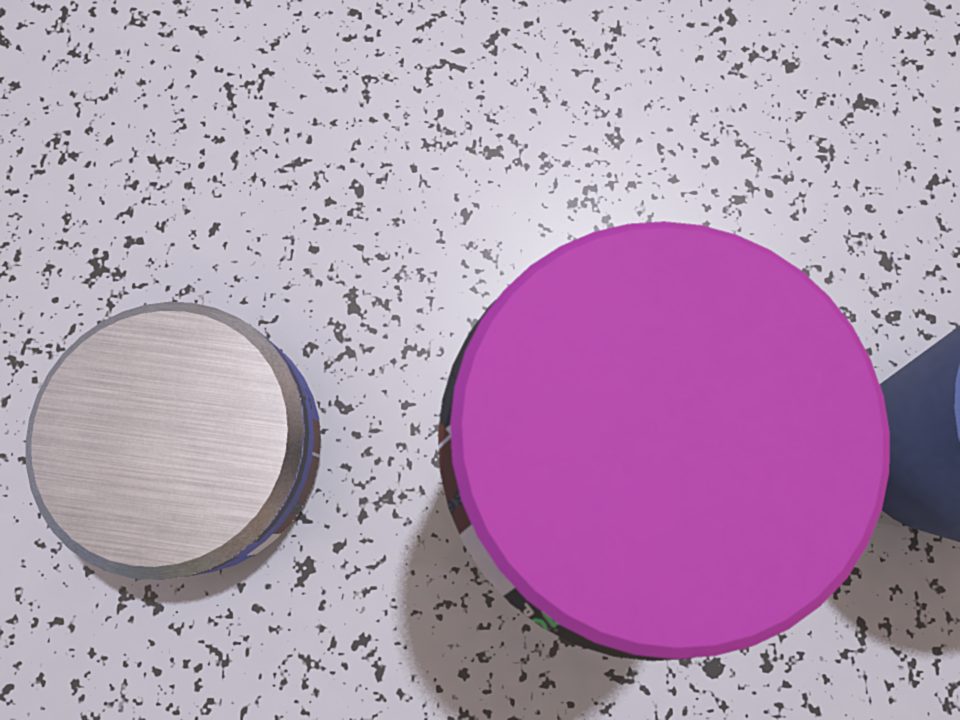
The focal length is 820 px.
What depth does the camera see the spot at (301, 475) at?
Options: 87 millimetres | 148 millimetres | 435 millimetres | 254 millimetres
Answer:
254 millimetres
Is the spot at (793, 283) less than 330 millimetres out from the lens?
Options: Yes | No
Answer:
Yes
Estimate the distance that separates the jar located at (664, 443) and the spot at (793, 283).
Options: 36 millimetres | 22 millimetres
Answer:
36 millimetres
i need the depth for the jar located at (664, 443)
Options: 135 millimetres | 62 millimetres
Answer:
135 millimetres
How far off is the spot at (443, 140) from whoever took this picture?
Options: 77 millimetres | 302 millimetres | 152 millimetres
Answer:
302 millimetres
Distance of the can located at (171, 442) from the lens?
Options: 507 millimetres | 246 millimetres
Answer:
246 millimetres
